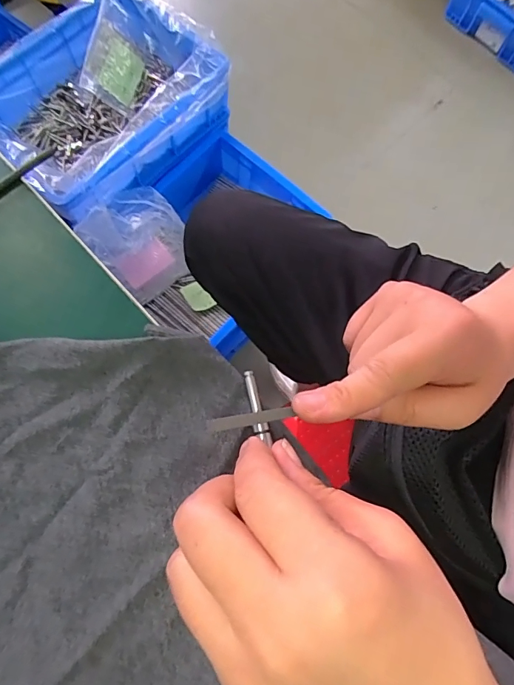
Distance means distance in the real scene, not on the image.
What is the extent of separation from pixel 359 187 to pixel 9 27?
2.943ft

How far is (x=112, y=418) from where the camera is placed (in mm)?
178

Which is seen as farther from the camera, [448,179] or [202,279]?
[448,179]

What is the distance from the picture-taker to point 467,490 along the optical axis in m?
0.275

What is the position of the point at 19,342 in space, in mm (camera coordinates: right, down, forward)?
(-104, 0, 185)

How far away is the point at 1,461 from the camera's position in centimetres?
17.4

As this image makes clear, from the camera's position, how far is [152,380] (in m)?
0.182

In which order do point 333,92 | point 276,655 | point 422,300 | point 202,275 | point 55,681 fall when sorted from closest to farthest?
point 276,655 < point 55,681 < point 422,300 < point 202,275 < point 333,92

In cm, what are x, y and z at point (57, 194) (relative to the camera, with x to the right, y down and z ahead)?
(-31.0, -22.7, 66.7)

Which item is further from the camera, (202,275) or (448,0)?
(448,0)

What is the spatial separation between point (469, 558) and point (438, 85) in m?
1.230

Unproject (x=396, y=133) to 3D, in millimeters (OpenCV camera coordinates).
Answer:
(357, -533, 1125)

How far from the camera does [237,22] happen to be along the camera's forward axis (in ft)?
3.670

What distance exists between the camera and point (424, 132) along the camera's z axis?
1.142 m

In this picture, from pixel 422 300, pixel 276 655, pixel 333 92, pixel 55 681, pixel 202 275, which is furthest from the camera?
pixel 333 92

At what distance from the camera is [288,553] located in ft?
0.386

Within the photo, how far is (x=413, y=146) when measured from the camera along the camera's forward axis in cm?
114.9

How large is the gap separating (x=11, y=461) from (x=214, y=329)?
63.4cm

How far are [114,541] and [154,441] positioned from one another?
4.2cm

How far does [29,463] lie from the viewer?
174 millimetres

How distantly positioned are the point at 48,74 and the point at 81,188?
266mm

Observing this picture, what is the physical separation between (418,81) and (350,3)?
26.6cm
